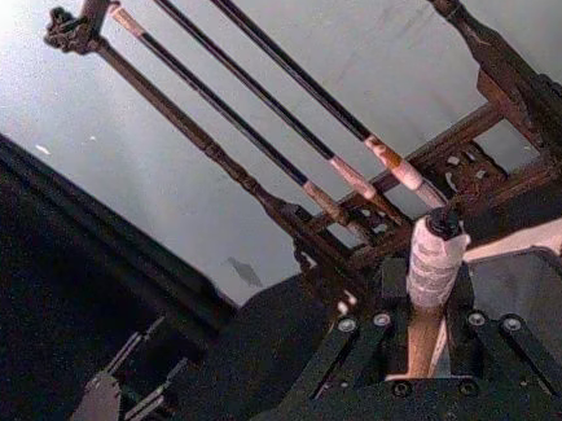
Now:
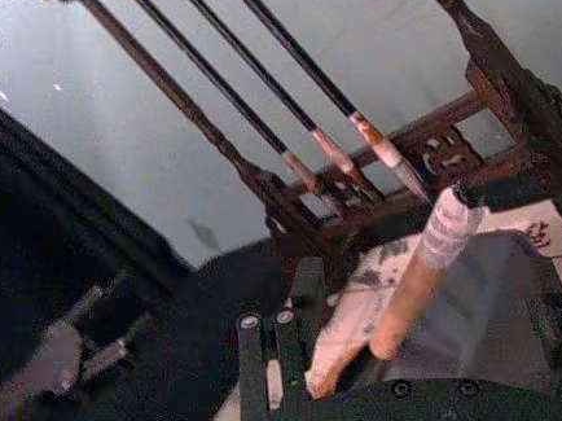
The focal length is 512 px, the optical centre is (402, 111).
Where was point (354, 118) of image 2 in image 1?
[369, 142]
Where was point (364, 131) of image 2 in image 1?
[381, 155]
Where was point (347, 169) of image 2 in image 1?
[369, 195]
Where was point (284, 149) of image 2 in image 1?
[305, 180]
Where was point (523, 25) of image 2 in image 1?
[538, 29]
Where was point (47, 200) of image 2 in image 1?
[92, 248]
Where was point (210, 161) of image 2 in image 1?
[242, 197]
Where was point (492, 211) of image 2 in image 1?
[526, 227]
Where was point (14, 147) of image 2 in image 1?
[59, 199]
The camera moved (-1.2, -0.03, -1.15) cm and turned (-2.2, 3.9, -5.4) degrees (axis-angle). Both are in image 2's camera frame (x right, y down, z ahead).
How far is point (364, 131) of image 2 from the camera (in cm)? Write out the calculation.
Match in image 1: (381, 155)
Lens distortion: small
With the camera's turn undone = (381, 155) rotated by (2.2, -3.9, 5.4) degrees = (343, 132)
Disparity in x = 343 − 364 = -21 px
Pixels from centre = 343 − 402 = -59 px
Depth = (focal length × move right − pixels from centre × move ahead) / disparity = (512 × (-1.2) − (-59) × (-1.15)) / (-21) = (-614.4 − 67.85) / (-21) = -682.25 / (-21) = 32.5 cm
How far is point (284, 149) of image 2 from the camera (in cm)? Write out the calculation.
Match in image 1: (305, 180)
Lens distortion: small
With the camera's turn undone = (305, 180) rotated by (2.2, -3.9, 5.4) degrees = (264, 150)
Disparity in x = 264 − 284 = -20 px
Pixels from centre = 264 − 402 = -138 px
Depth = (focal length × move right − pixels from centre × move ahead) / disparity = (512 × (-1.2) − (-138) × (-1.15)) / (-20) = (-614.4 − 158.7) / (-20) = -773.1 / (-20) = 38.7 cm
